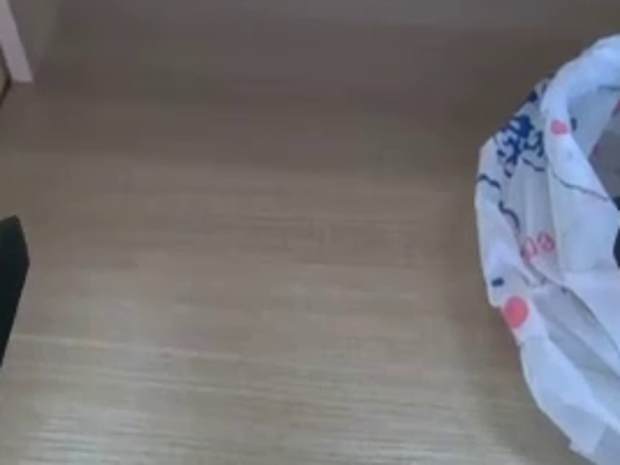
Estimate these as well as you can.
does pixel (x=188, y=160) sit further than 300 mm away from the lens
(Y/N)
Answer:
Y
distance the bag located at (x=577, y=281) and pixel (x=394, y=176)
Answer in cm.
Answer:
Straight line: 14.8 cm.
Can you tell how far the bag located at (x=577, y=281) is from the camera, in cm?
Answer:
That's 37.0 cm.
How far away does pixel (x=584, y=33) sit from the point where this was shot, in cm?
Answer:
Depth: 57.8 cm.
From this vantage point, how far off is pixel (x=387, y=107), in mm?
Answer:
Roughly 519 mm from the viewpoint.
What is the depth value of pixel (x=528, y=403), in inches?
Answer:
Pixel (x=528, y=403) sits about 16.1 in away.
